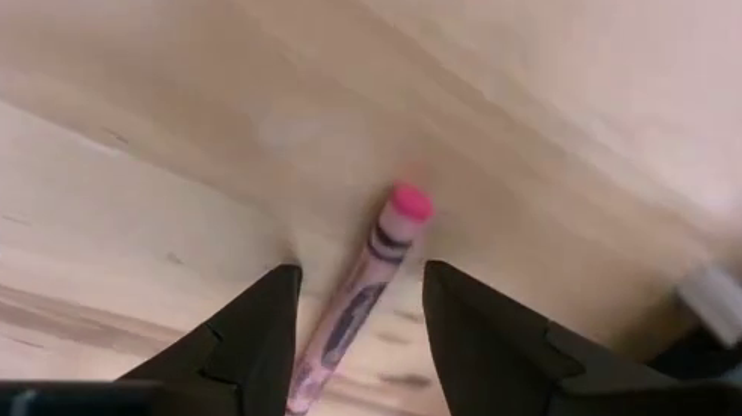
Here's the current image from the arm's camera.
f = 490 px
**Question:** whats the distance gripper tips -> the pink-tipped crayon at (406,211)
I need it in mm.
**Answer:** 21 mm

